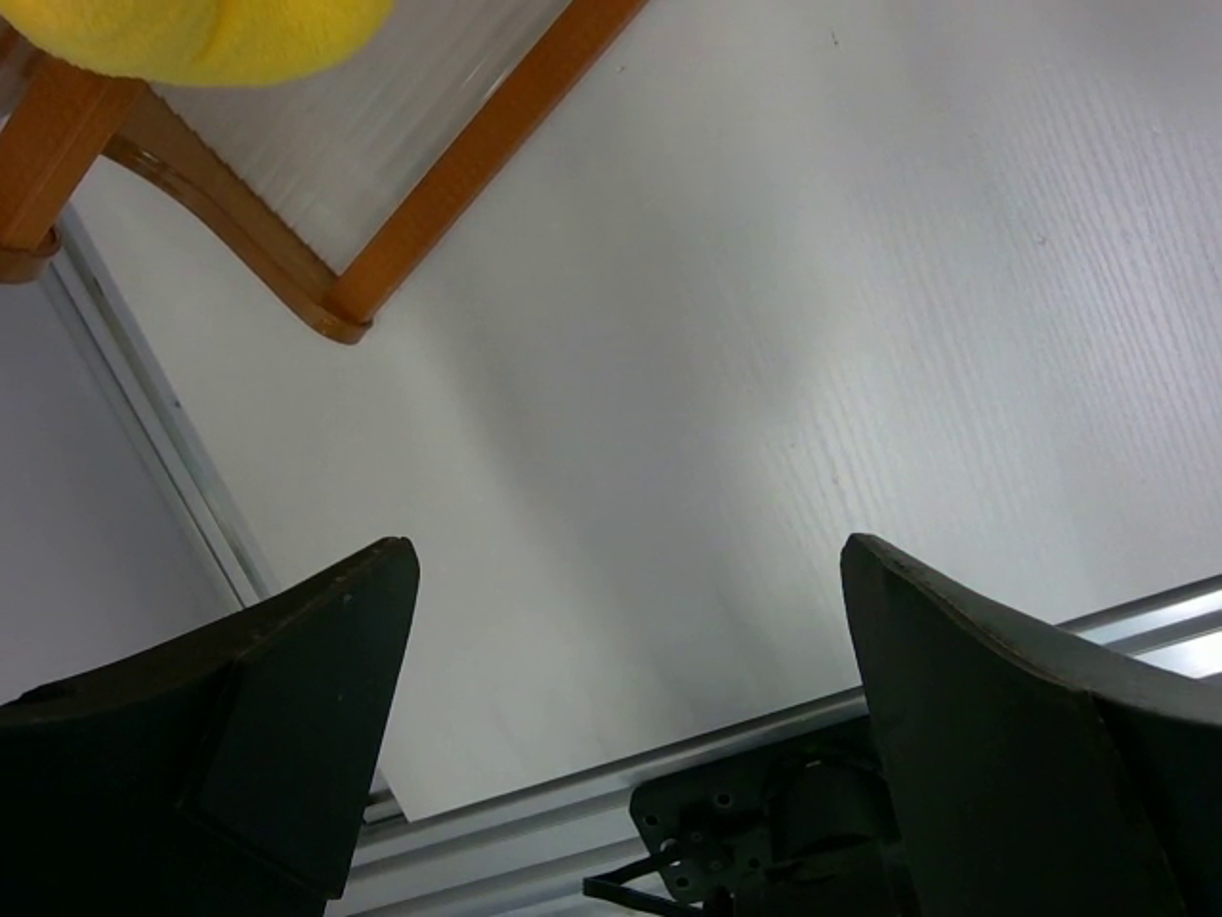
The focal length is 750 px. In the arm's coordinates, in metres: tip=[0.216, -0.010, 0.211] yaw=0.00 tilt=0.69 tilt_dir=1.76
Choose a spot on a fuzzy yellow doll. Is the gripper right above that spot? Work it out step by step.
Fuzzy yellow doll: pixel (188, 42)
Going straight down, the gripper lands at: (696, 418)
Gap right in the image ≈ -0.074 m
Gap up in the image ≈ 0.095 m
Image right, in the arm's axes = (cos(yaw), sin(yaw)) = (cos(0.00), sin(0.00)) = (1.000, 0.000)
Image up, in the arm's axes = (-sin(yaw), cos(yaw)) = (0.000, 1.000)
Move = gap right × image right + gap up × image up = -0.074 × (1.000, 0.000) + 0.095 × (0.000, 1.000) = (-0.074, 0.095) m
Goal = tip + move = (0.216, -0.010) + (-0.074, 0.095) = (0.142, 0.085) m
Distance to move = √((-0.074)² + 0.095²) = 0.120 m
Lined up (within 0.02 m)? 0.120 ≥ 0.02, so no
